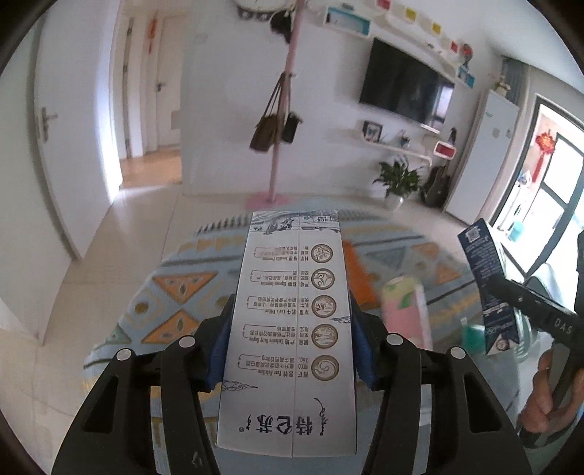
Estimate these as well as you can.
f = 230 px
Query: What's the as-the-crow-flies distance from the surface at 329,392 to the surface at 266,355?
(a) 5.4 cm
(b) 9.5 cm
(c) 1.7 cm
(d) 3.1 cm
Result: d
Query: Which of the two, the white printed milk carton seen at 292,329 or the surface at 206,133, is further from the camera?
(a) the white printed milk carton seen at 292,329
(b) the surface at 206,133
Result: b
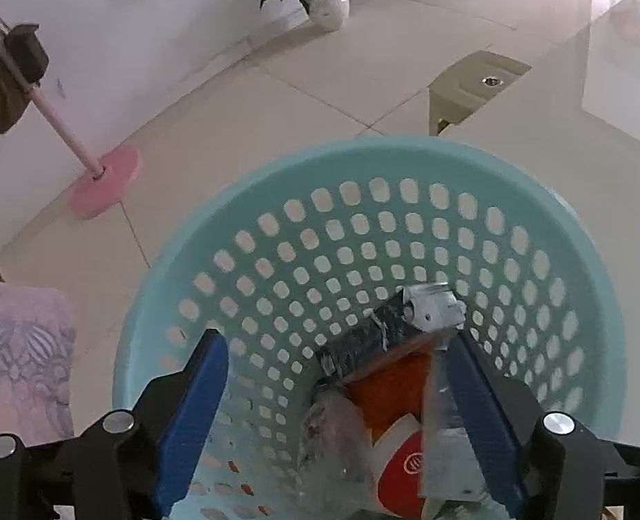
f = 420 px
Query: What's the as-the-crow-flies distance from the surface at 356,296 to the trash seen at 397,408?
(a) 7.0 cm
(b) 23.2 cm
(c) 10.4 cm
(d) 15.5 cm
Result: c
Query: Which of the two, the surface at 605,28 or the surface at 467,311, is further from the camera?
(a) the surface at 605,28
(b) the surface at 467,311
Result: a
